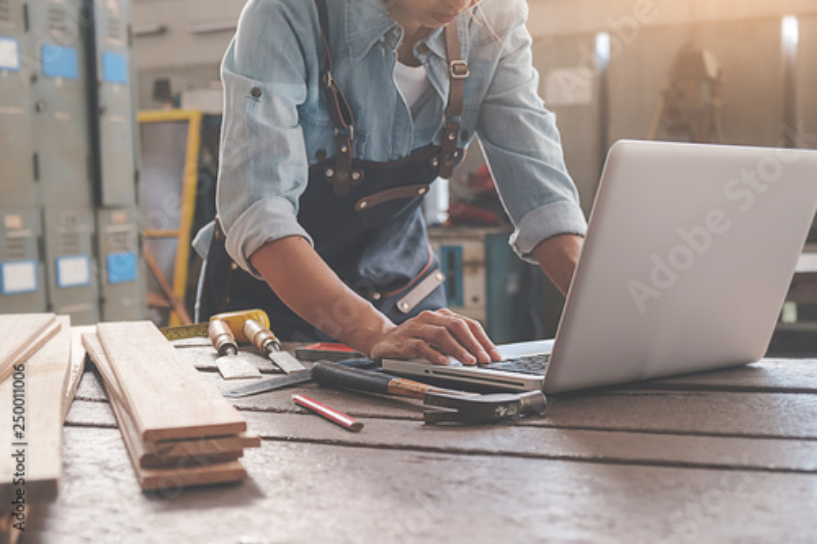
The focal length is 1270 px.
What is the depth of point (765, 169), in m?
1.750
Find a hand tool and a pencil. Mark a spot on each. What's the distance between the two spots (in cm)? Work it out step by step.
Hand tool: pixel (433, 396), depth ~ 167.9 cm
Pencil: pixel (329, 414), depth ~ 164.1 cm
Offset across the image ~ 13.8 cm
Depth offset = 167.9 - 164.1 = 3.8 cm
Distance = sqrt(offset across the image**2 + depth offset**2) = sqrt(13.8**2 + 3.8**2) = 14.3 cm
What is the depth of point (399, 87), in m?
2.377
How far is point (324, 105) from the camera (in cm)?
230.8
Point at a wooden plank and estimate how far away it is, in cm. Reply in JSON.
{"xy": [167, 446], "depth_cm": 139.1}
